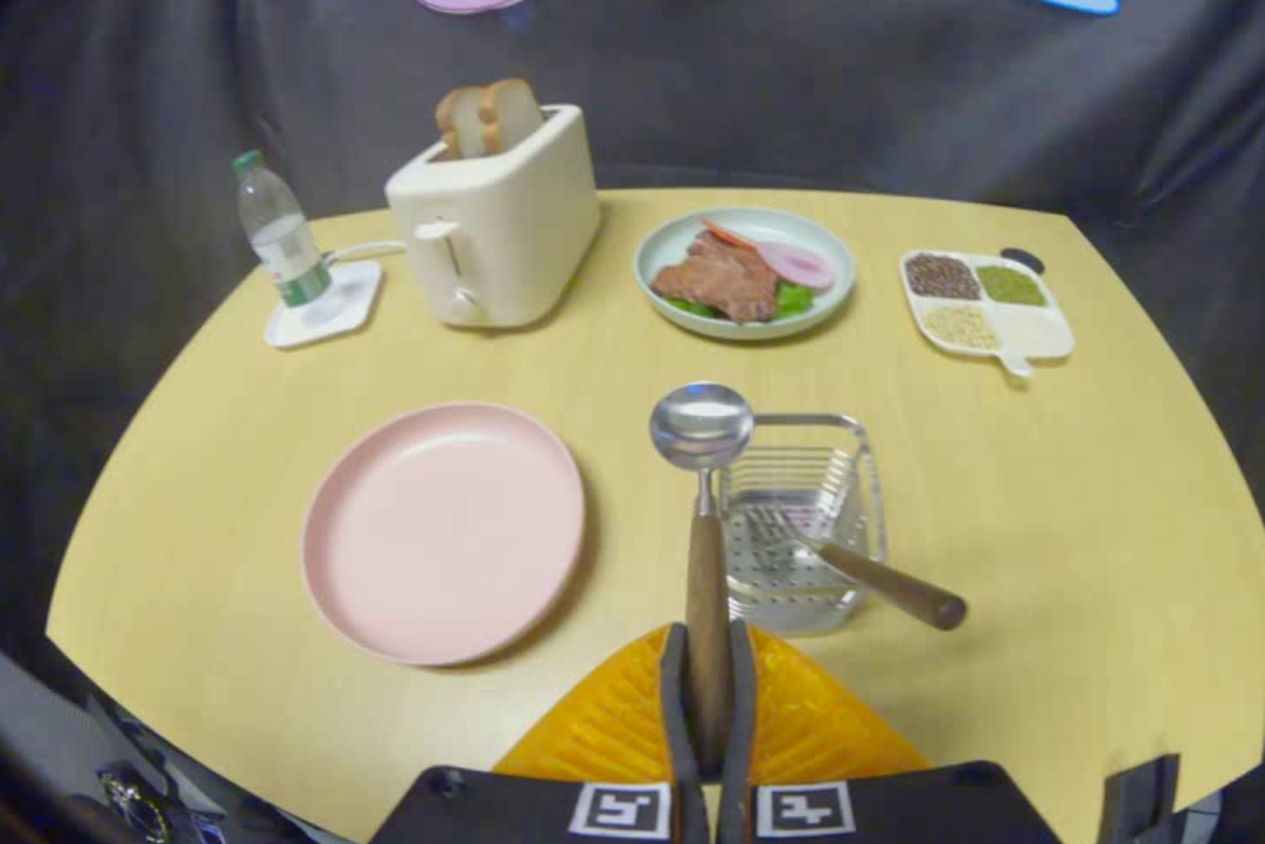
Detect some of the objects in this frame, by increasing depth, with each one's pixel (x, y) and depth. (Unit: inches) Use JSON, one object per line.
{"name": "wire basket", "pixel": [818, 472], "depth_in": 13.3}
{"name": "pink plate", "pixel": [446, 533], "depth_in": 13.9}
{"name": "plastic bottle", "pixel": [270, 214], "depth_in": 15.9}
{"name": "bread slice", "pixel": [458, 119], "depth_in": 16.5}
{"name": "white toaster", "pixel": [496, 241], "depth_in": 16.6}
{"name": "bread slice", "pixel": [510, 112], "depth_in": 17.1}
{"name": "white divided tray", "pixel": [1017, 334], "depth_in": 18.7}
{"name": "meat", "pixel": [717, 274], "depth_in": 19.4}
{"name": "white coaster", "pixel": [348, 301], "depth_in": 21.3}
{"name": "bowl", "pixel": [667, 244], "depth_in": 22.5}

